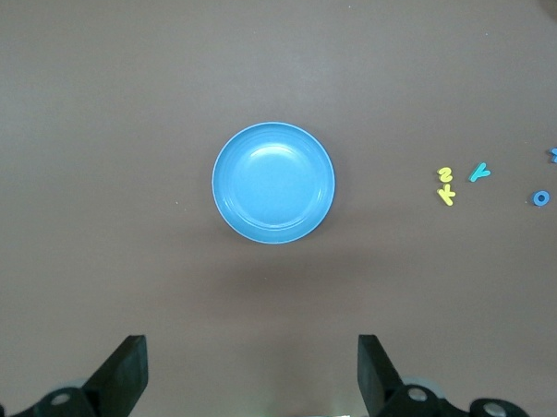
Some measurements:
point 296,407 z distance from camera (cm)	68.2
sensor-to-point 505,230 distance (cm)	60.5
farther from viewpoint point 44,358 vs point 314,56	point 44,358
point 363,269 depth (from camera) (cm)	62.5
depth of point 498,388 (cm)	66.0
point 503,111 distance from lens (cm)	56.7
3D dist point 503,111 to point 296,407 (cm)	63.7
